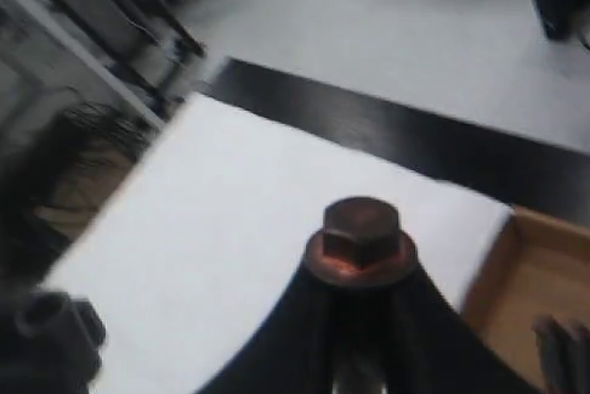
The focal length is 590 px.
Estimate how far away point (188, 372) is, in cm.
58.3
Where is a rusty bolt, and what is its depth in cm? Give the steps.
Location: (361, 231)
Opposite edges: (322, 232), (400, 232)
Apparent size = 400 − 322 = 78 px
True size ≈ 1.3 cm
Distance from the camera = focal length × true size ÷ apparent size = 590 × 1.3 ÷ 78 = 9.8 cm
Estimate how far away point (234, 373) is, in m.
0.074
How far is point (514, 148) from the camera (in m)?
0.571
